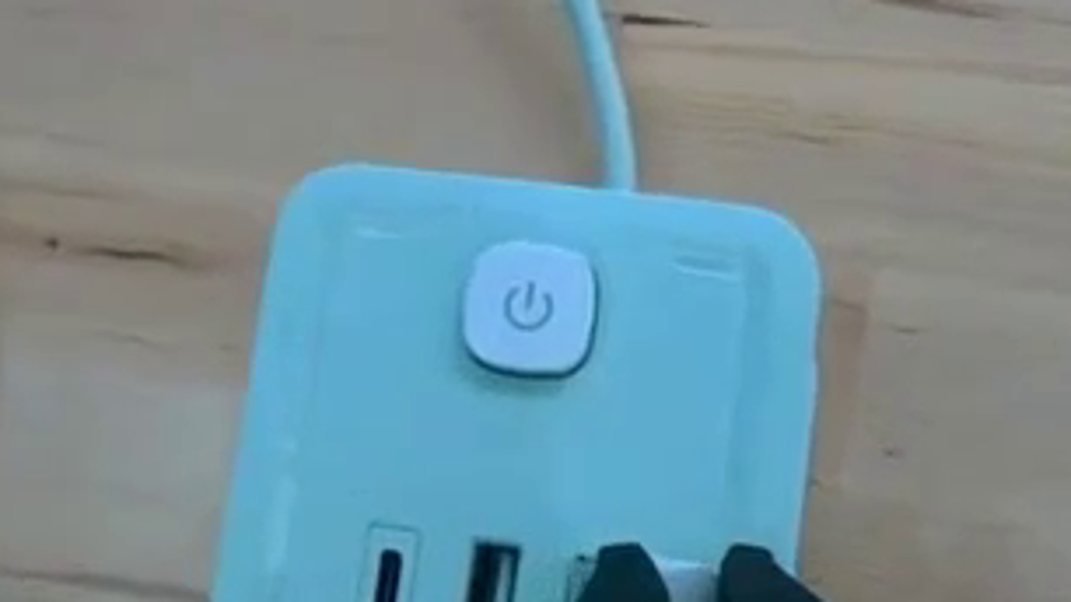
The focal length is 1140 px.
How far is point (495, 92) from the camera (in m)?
0.22
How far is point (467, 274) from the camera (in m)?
0.13
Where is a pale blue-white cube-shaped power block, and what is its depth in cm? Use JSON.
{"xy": [432, 470], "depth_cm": 12.9}
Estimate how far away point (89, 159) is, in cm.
22.7
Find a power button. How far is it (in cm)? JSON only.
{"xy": [533, 295], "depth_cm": 12.8}
